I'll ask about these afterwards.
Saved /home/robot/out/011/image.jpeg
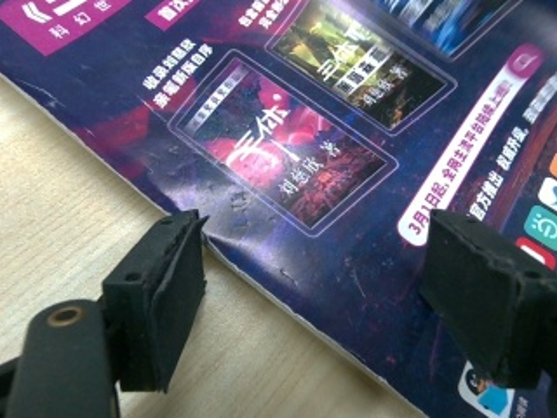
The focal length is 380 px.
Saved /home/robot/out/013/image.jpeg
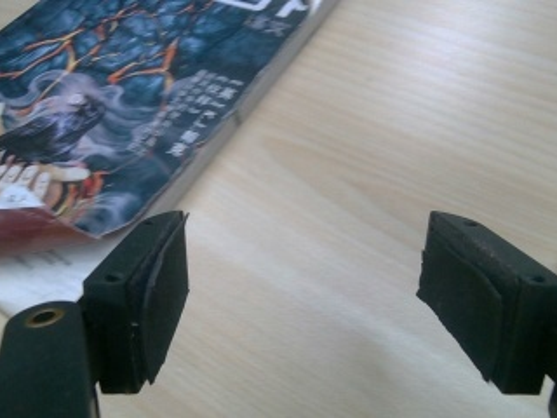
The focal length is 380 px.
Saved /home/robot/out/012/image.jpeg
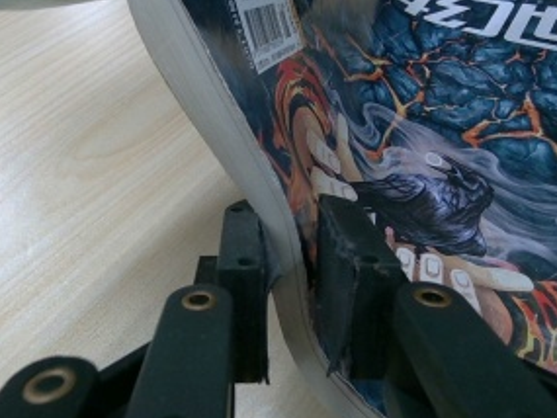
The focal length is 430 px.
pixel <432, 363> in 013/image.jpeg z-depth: 14.2 centimetres.
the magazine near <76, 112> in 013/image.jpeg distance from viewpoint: 20.4 centimetres.
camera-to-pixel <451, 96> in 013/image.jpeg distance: 20.4 centimetres.
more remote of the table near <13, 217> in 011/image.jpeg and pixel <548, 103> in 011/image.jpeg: Pixel <548, 103> in 011/image.jpeg.
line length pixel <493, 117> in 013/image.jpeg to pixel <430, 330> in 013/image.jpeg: 11.8 centimetres.
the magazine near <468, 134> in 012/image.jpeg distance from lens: 18.2 centimetres.
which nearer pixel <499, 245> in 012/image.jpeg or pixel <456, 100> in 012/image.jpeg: Pixel <499, 245> in 012/image.jpeg.
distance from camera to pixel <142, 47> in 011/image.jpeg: 11.6 centimetres.
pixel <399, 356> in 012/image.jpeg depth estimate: 7.2 centimetres.
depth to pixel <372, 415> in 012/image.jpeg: 9.9 centimetres.
